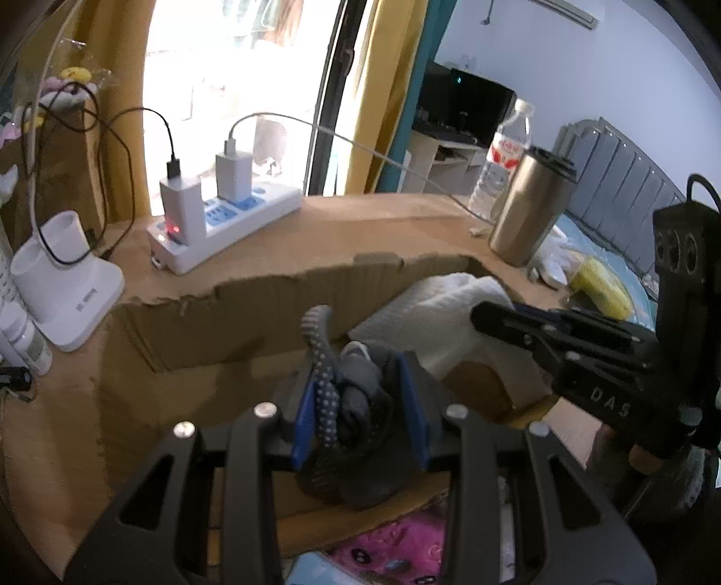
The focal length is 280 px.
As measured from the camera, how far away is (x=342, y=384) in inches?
4.17

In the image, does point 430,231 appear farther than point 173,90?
No

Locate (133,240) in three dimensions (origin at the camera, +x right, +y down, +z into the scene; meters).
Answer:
(-0.258, -0.058, 0.235)

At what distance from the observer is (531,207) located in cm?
29.0

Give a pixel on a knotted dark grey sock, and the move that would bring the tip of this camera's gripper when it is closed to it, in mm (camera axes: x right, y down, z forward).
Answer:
[356,392], offset (0, 5, -27)

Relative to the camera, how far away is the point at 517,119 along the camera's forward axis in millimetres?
315

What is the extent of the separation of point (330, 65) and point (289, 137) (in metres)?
0.75

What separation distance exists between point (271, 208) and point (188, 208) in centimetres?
11.5

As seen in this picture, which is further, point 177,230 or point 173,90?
point 173,90

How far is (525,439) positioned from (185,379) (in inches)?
7.33

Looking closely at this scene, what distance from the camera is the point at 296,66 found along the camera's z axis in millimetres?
1060

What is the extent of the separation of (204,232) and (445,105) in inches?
69.70

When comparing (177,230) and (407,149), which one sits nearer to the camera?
(177,230)

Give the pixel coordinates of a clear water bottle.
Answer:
[505, 158]

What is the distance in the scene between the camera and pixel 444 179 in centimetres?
135.0

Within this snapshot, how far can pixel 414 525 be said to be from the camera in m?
0.10

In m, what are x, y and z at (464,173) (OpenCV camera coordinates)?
(0.630, -0.700, 1.452)

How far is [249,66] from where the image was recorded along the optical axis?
1.06 m

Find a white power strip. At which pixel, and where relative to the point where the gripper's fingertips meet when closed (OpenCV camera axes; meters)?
(225, 225), offset (-0.131, -0.100, 0.116)

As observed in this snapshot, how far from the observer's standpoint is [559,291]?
0.33 metres

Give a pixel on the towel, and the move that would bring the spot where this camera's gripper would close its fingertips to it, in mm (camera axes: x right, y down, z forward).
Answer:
(446, 306), offset (51, -26, 23)
